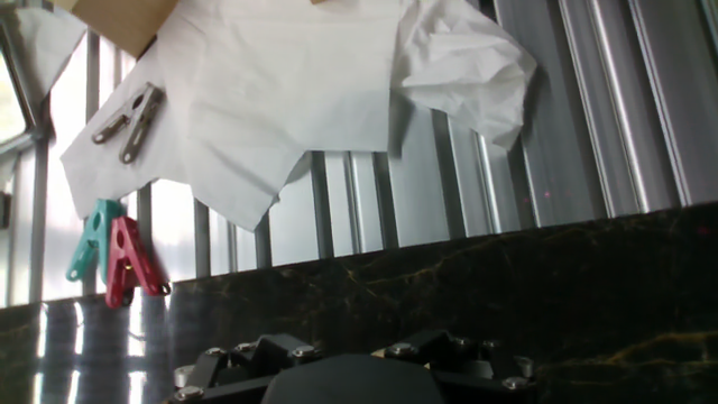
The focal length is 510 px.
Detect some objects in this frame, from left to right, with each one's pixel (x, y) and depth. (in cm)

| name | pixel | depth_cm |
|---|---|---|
| white paper sheet | [93, 172] | 35.0 |
| teal plastic clip | [95, 237] | 32.7 |
| red plastic clip | [129, 264] | 32.7 |
| metal clip | [137, 115] | 33.9 |
| white paper sheet | [239, 183] | 32.6 |
| crumpled white paper | [252, 86] | 33.4 |
| white paper sheet | [306, 75] | 32.9 |

